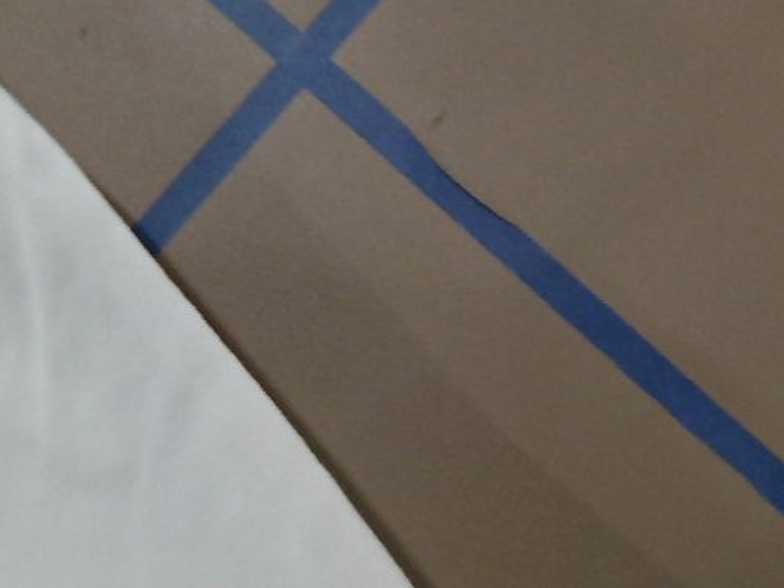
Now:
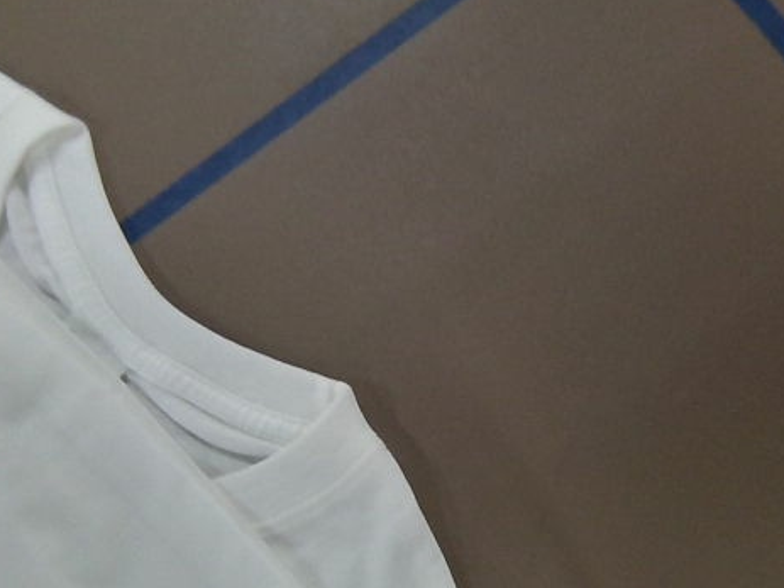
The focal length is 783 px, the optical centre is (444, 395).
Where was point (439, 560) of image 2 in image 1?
out of view
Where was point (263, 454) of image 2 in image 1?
out of view
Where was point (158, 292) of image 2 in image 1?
out of view
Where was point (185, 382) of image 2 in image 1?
out of view
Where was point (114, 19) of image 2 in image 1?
out of view
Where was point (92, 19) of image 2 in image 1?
out of view
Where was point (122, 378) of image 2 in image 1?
out of view
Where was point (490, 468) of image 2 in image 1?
out of view
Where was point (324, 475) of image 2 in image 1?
out of view
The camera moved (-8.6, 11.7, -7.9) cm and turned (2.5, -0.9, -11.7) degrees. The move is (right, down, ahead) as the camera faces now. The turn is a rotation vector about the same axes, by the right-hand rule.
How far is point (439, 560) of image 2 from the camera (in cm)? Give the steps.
In image 1: out of view, so can't triangulate
Depth ≈ 26.7 cm
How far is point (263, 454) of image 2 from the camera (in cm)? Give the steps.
In image 1: out of view, so can't triangulate
Depth ≈ 27.6 cm
